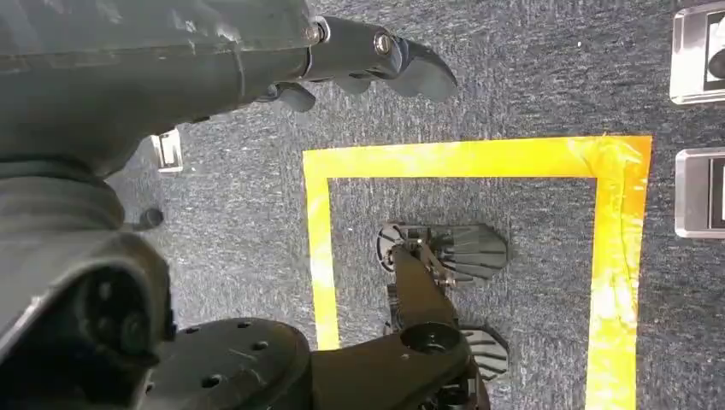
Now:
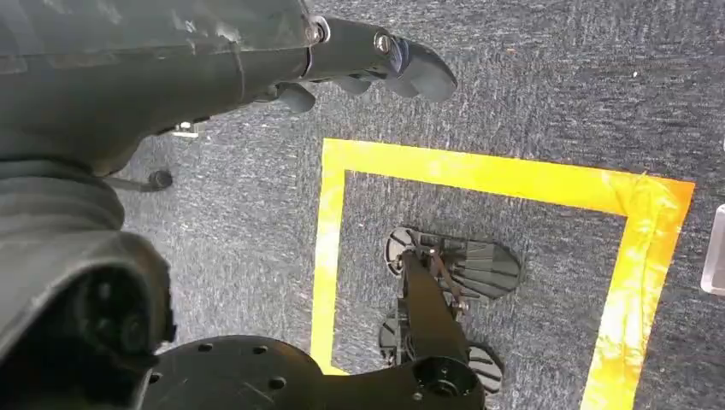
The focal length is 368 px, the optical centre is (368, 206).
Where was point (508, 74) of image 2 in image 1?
[465, 63]
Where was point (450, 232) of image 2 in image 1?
[435, 221]
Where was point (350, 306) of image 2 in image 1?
[351, 311]
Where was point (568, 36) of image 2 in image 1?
[513, 18]
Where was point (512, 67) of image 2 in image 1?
[467, 55]
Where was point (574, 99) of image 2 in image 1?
[529, 75]
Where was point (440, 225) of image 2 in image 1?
[425, 216]
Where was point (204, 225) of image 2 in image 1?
[200, 255]
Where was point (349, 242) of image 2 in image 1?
[341, 248]
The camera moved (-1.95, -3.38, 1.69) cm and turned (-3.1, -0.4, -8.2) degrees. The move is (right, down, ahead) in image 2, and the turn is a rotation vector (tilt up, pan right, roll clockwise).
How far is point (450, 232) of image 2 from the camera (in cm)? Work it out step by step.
In image 1: (435, 221)
Lens distortion: small
With the camera's turn undone = (435, 221) rotated by (3.1, 0.4, 8.2) degrees = (436, 211)
Shift in y = 211 - 232 = -21 px
Pixels from centre = 211 - 206 = 5 px
Depth = (focal length * move down - pixels from centre * move ahead) / shift = (368 * (-3.38) - 5 * 1.69) / (-21) = (-1243.84 - 8.45) / (-21) = -1252.29 / (-21) = 59.6 cm
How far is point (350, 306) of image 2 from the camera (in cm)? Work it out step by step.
In image 1: (351, 311)
Lens distortion: small
With the camera's turn undone = (351, 311) rotated by (3.1, 0.4, 8.2) degrees = (341, 287)
Shift in y = 287 - 306 = -19 px
Pixels from centre = 287 - 206 = 81 px
Depth = (focal length * move down - pixels from centre * move ahead) / shift = (368 * (-3.38) - 81 * 1.69) / (-19) = (-1243.84 - 136.89) / (-19) = -1380.73 / (-19) = 72.7 cm
